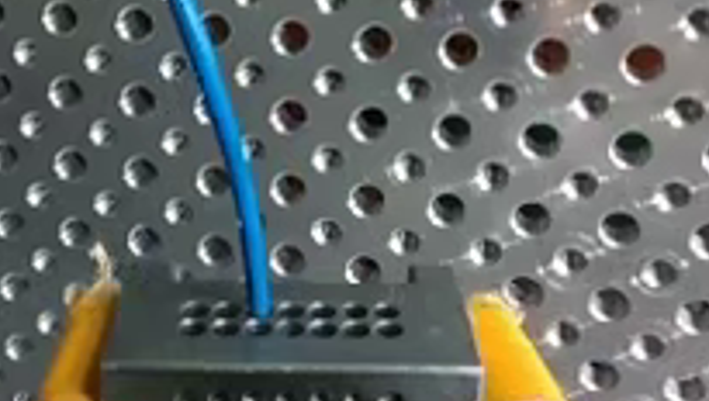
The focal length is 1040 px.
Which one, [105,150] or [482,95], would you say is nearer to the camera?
[482,95]

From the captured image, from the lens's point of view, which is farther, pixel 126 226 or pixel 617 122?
pixel 126 226

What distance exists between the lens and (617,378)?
268mm

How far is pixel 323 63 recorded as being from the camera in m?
0.249

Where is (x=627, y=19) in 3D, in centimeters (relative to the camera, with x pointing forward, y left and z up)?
(23.2, -5.9, 4.0)

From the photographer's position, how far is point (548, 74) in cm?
24.2

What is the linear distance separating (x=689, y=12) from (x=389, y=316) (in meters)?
0.139

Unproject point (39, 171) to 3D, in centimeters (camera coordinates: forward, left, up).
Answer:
(27.6, 8.5, 0.8)

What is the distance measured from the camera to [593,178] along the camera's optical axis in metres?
0.250

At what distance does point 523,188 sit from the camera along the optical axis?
0.827ft

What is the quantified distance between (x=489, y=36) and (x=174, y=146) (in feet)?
0.281

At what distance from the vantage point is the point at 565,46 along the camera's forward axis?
24.1 centimetres

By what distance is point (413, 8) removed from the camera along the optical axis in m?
0.242

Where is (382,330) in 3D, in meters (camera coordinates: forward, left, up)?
(0.117, -0.003, -0.015)

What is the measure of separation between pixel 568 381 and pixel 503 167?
0.059 meters

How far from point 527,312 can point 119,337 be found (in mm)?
168

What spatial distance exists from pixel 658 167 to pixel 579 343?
1.97 inches

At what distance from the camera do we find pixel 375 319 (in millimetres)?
118

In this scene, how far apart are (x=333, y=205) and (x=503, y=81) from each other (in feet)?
0.174

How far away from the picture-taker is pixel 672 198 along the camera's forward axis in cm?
24.8
